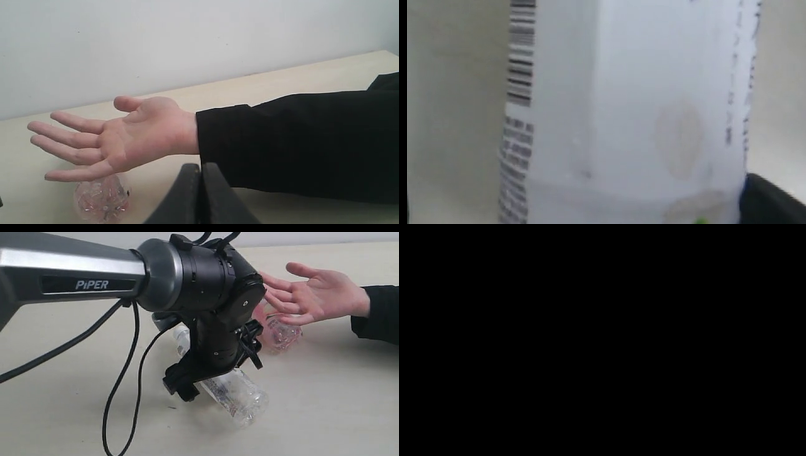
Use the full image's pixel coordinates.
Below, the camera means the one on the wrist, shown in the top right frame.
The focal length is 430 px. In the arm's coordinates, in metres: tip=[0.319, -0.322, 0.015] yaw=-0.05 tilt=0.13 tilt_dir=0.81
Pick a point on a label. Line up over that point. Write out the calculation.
Label: pixel (623, 98)
Where the gripper would land: (575, 201)
Offset right in the picture ≈ 0.007 m
Offset up in the picture ≈ 0.037 m
Picture right, in the arm's axes = (cos(yaw), sin(yaw)) = (cos(-0.05), sin(-0.05)) = (0.999, -0.050)
Picture up, in the arm's axes = (-sin(yaw), cos(yaw)) = (0.050, 0.999)
Move = offset right × picture right + offset up × picture up = 0.007 × (0.999, -0.050) + 0.037 × (0.050, 0.999) = (0.009, 0.037) m
Target = tip + move = (0.319, -0.322) + (0.009, 0.037) = (0.328, -0.285) m
Distance to move = √(0.009² + 0.037²) = 0.038 m
Lined up already (within 0.02 m)? 0.038 ≥ 0.02, so no
